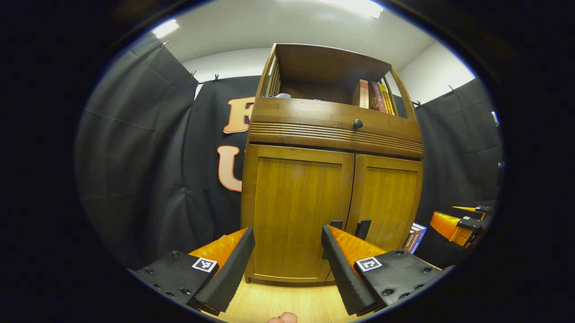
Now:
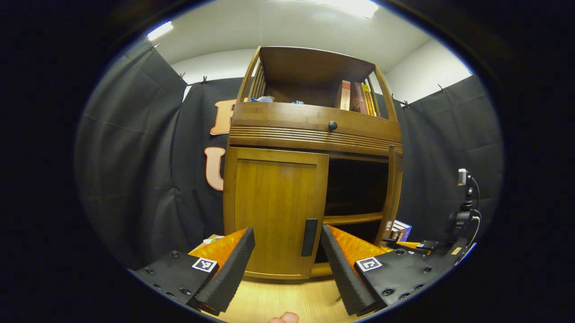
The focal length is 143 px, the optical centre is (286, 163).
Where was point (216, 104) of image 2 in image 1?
[230, 102]
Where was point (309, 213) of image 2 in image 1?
[332, 215]
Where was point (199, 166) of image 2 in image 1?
[211, 165]
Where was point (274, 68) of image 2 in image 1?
[290, 66]
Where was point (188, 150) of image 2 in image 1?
[200, 149]
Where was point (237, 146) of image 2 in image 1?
[259, 143]
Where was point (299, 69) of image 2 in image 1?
[315, 67]
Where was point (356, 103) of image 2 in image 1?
[374, 103]
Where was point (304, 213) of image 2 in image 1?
[328, 215]
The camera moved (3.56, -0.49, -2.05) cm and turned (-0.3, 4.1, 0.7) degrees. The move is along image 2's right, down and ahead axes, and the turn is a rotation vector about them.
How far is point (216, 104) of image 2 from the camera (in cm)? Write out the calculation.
Match in image 1: (230, 102)
Lens distortion: too large to triangulate
Depth: about 87.9 cm
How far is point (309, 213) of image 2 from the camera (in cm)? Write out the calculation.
Match in image 1: (332, 215)
Lens distortion: too large to triangulate
Depth: about 37.3 cm
